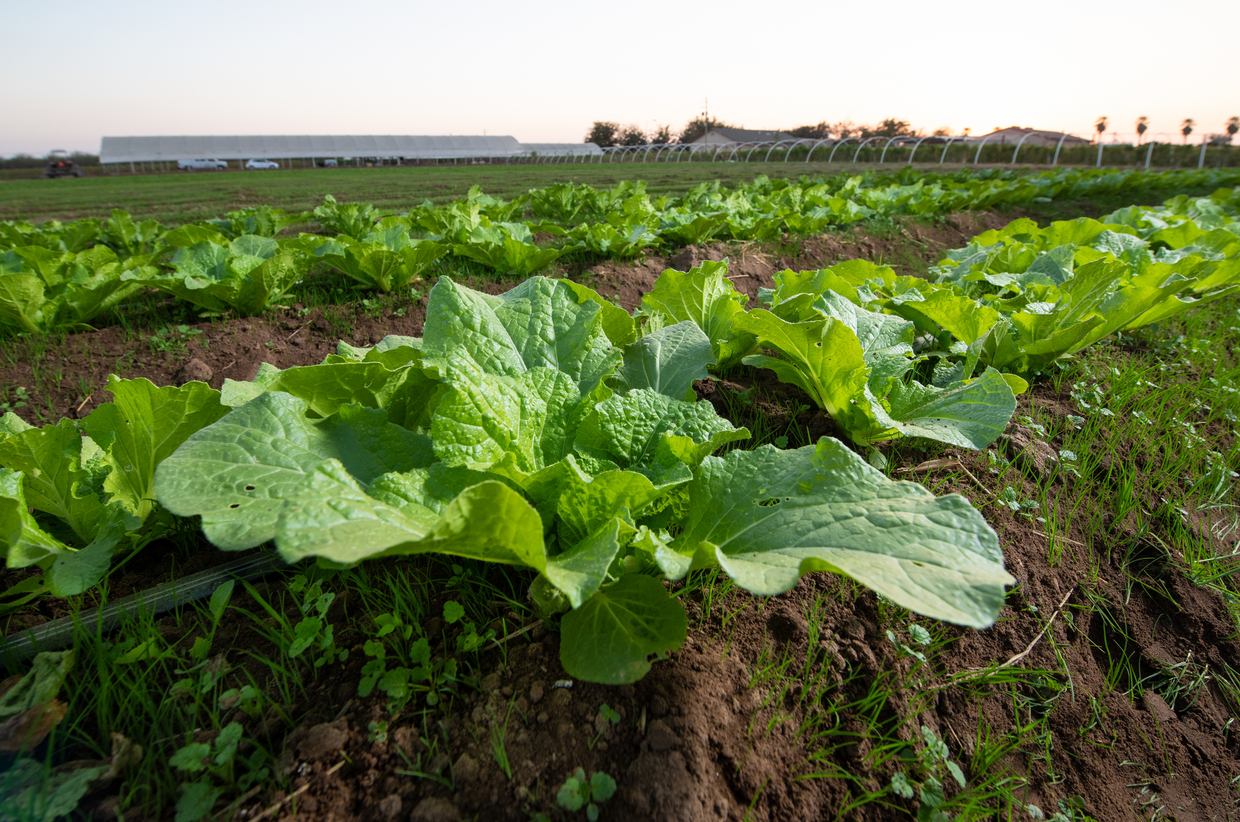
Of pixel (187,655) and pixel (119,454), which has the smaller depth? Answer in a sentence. Looking at pixel (187,655) and pixel (119,454), what sits nearer the lens is pixel (187,655).
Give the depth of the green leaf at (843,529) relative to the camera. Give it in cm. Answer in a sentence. From the lens, the green leaf at (843,529) is about 38.0 cm away.
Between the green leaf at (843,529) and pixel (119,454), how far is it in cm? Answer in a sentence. Pixel (119,454) and the green leaf at (843,529) are 45.9 cm apart.
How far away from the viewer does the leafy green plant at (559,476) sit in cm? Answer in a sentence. In this image, the depth of the leafy green plant at (559,476) is roughly 41.2 cm.
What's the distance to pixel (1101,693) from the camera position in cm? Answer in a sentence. The range from the camera to pixel (1101,693) is 44.0 cm.
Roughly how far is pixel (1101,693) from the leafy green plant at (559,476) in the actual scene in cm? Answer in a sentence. Pixel (1101,693) and the leafy green plant at (559,476) sit about 36.3 cm from each other.
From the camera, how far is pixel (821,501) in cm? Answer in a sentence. The distance from the camera to pixel (821,501) is 40.3 cm.
